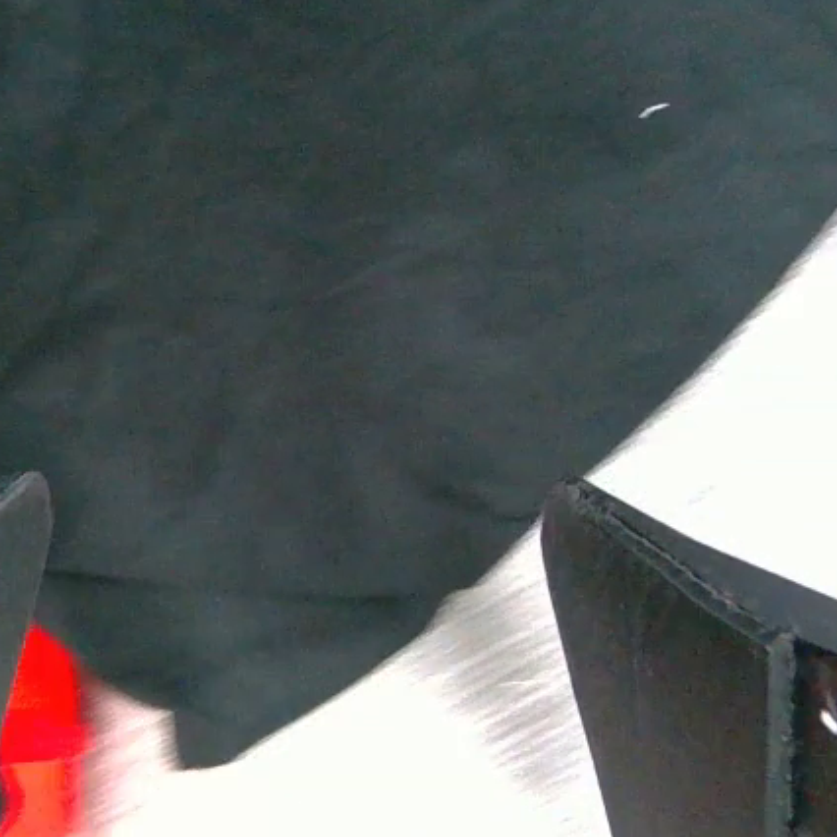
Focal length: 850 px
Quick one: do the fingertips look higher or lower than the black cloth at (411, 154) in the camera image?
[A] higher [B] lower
B
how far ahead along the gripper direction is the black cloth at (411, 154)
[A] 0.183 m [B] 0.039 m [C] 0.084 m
C
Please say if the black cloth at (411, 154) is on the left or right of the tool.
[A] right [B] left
A
